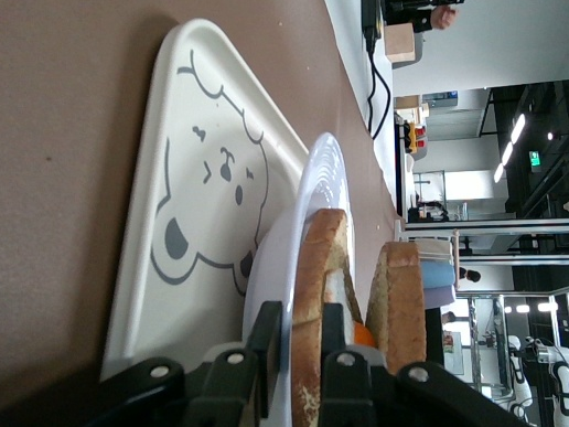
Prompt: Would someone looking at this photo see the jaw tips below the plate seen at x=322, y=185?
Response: yes

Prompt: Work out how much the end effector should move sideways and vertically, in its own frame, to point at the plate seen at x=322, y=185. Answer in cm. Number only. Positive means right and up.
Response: (0.6, 5.1)

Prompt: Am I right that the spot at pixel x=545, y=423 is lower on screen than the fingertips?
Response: yes

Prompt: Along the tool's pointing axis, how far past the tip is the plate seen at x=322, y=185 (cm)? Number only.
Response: 9.2

